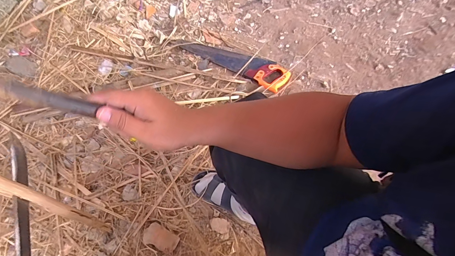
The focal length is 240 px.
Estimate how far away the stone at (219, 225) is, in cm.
74.1
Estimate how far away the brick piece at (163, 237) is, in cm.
71.4
